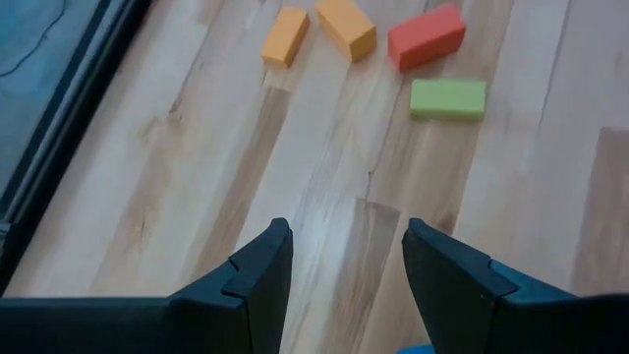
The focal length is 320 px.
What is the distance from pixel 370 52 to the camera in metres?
0.315

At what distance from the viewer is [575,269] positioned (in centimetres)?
23.4

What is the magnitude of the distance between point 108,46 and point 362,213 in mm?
348

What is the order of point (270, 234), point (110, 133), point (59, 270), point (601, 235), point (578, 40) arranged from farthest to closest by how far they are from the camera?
point (110, 133)
point (59, 270)
point (578, 40)
point (601, 235)
point (270, 234)

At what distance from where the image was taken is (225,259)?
0.290m

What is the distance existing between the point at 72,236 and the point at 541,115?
1.522ft

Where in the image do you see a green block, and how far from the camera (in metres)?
(447, 98), 0.272 metres

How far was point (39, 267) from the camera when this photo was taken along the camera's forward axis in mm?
327

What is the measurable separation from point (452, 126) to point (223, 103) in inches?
8.93

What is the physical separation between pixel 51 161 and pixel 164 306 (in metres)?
0.409

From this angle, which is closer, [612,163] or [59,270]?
[612,163]

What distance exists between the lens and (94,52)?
0.362 meters

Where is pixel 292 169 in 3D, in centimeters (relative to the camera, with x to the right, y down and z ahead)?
(-2.3, -1.0, 30.0)

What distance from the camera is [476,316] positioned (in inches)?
2.55

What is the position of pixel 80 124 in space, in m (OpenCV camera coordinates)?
(-0.268, -0.063, 0.356)

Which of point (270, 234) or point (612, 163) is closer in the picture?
point (270, 234)

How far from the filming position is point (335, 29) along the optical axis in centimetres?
29.7

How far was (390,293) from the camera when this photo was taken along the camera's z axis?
10.06 inches
